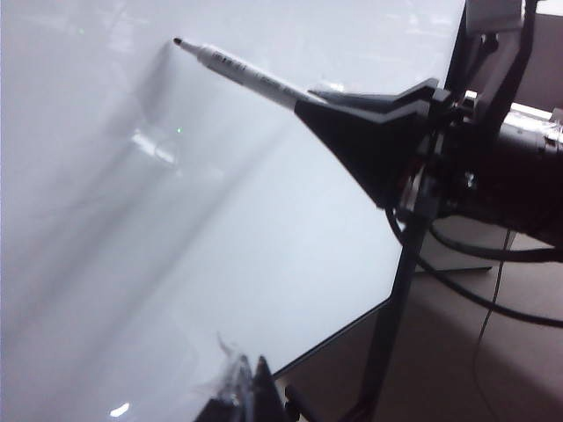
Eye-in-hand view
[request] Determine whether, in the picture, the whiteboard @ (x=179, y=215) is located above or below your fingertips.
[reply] Above.
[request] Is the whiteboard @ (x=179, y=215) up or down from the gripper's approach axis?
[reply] Down.
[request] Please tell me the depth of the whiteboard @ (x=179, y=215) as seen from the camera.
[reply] Around 34.6 cm.
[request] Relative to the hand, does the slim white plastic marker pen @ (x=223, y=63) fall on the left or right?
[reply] Left.
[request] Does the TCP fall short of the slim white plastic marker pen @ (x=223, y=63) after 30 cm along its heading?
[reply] No.
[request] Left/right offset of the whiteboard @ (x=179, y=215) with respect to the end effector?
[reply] 8.8 cm left.
